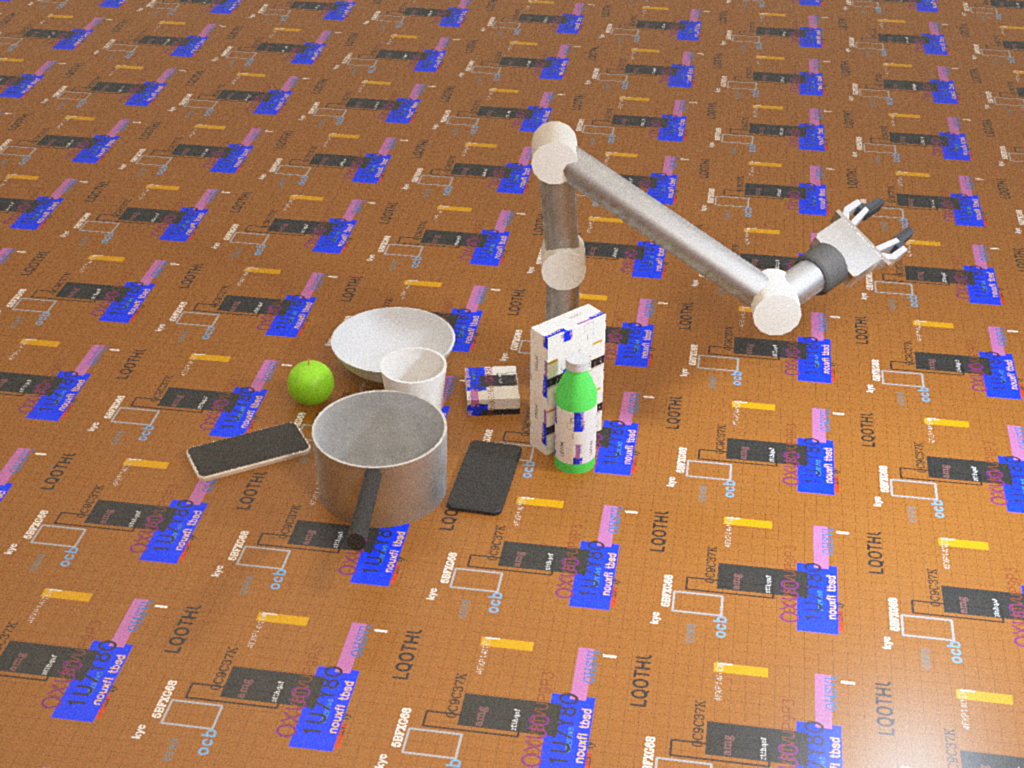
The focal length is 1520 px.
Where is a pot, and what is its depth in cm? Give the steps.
Pixel: (380, 442)
Endpoints: (317, 476), (446, 460)
Span in pixels = sqrt((446 - 317)**2 + (476 - 460)**2) = 130 px
Physical span ~ 16.0 cm
Distance = focal length * physical span / span in pixels = 1520 * 16.0 / 130 = 187.1 cm
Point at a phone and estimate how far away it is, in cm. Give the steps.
Pixel: (484, 478)
Endpoints: (459, 469), (510, 486)
Span in pixels = sqrt((510 - 459)**2 + (486 - 469)**2) = 54 px
Physical span ~ 7.4 cm
Distance = focal length * physical span / span in pixels = 1520 * 7.4 / 54 = 208.3 cm
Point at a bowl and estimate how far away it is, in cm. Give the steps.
Pixel: (386, 336)
Endpoints: (339, 360), (443, 320)
Span in pixels = sqrt((443 - 339)**2 + (360 - 320)**2) = 111 px
Physical span ~ 16.6 cm
Distance = focal length * physical span / span in pixels = 1520 * 16.6 / 111 = 227.3 cm
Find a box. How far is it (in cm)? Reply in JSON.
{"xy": [552, 367], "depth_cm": 195.2}
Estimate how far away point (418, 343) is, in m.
2.240
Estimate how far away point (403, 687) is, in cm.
166.6
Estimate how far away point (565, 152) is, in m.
1.945
